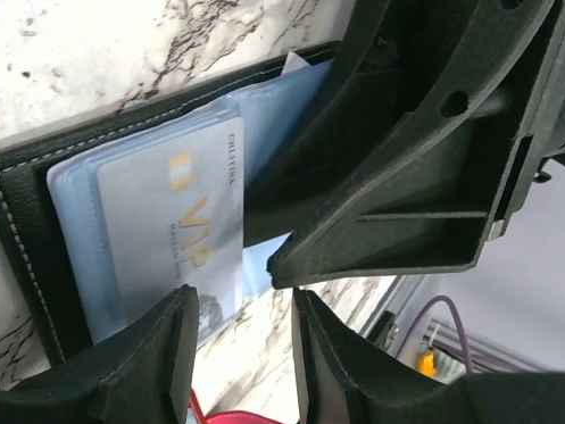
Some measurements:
The TCP must translate sideways to align with the pale VIP card, by 2.1 centimeters left.
The TCP must translate sideways to align with the black card holder at 11,179, by 5.0 centimeters left.
The along-axis distance from the fingertips to the pale VIP card works out to 1.6 centimeters.
